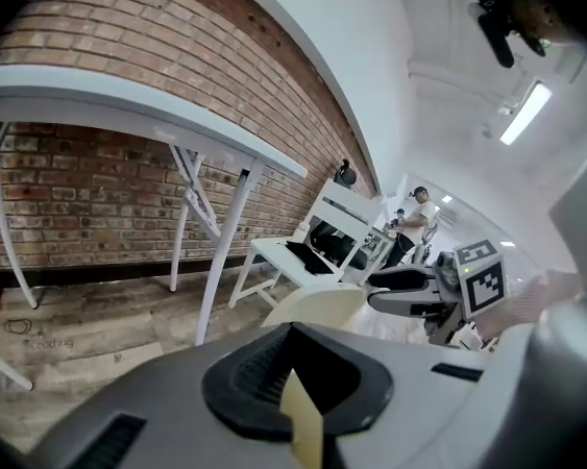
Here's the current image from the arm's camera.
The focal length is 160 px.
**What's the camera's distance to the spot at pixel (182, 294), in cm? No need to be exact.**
69

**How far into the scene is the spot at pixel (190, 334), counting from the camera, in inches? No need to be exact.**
21

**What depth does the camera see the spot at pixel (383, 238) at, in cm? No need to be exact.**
179

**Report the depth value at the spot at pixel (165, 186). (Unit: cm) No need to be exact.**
55

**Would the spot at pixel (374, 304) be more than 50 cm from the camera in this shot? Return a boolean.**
false

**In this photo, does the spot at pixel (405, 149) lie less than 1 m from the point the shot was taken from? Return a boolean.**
false

